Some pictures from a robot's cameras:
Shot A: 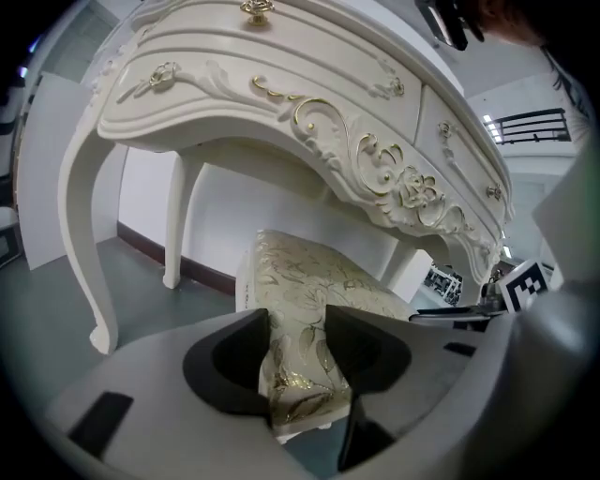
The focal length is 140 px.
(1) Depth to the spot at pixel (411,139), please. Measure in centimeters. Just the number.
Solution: 10.8
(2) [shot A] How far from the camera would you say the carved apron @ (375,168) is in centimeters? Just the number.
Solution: 10.6
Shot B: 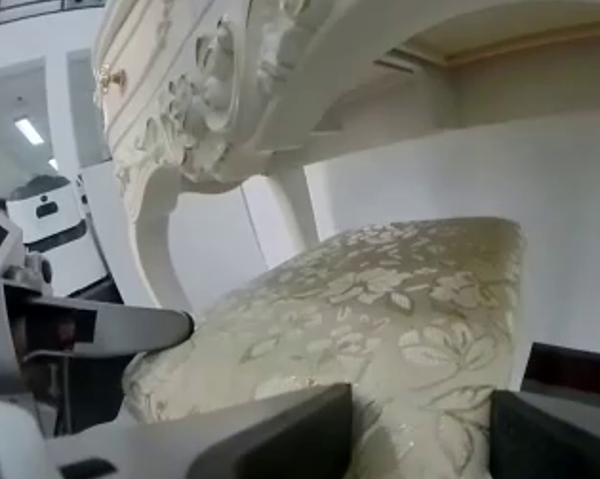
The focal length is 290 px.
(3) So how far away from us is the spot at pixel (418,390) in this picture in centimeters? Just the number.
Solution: 8.7
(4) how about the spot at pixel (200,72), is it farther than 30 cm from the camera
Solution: nope
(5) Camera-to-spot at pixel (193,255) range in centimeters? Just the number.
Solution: 122.8
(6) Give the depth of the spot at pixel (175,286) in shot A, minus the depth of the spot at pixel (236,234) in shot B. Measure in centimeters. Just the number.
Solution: -83.1
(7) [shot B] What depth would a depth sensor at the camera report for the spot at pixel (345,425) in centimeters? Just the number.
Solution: 8.7
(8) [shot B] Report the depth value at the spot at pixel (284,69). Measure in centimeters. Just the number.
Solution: 9.7
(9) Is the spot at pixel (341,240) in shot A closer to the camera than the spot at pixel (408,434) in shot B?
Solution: nope
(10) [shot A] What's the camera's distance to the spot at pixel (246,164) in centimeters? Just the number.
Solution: 38.9
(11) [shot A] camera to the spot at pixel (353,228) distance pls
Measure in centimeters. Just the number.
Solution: 56.5
